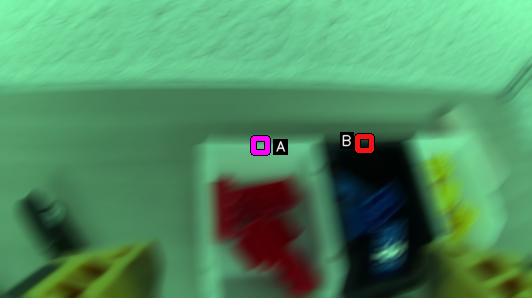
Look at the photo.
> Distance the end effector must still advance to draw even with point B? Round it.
The forward offset of point B from the gripper's fingertips along the gripper's pointing direction is 9 inches.
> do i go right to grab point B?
Yep.
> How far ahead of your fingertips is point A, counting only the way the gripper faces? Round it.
For the fingertips to be even with point A, the arm must advance 8 inches.
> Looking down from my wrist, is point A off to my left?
Yep.
